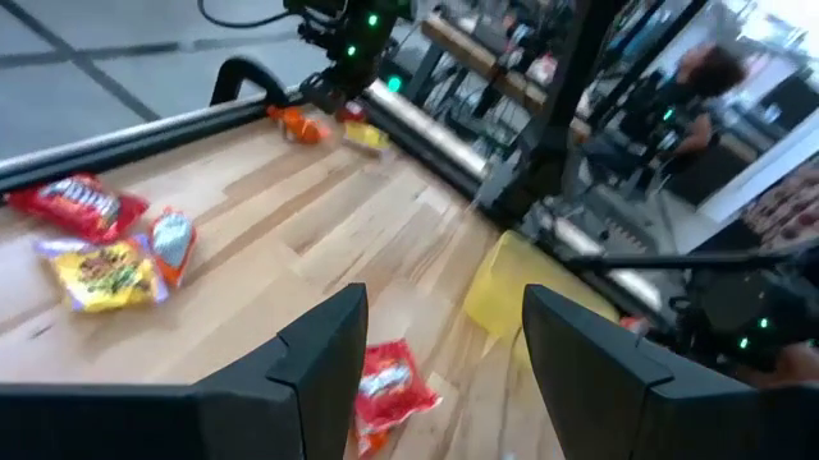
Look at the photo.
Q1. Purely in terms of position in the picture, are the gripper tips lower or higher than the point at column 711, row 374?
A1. In the picture, the gripper tips appear higher than the point at column 711, row 374.

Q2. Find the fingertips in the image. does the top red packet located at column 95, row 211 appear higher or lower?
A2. The top red packet located at column 95, row 211 is higher in the image.

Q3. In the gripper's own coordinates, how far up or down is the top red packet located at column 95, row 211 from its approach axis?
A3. Shift 42 mm down.

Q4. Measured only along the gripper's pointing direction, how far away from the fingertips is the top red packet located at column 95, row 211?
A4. Close to 222 mm.

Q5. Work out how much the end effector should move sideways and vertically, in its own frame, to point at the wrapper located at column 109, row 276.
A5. It's 238 mm left and 80 mm down.

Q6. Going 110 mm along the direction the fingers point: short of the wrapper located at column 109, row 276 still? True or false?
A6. true

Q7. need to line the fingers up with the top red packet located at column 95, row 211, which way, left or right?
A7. From what I can see, left.

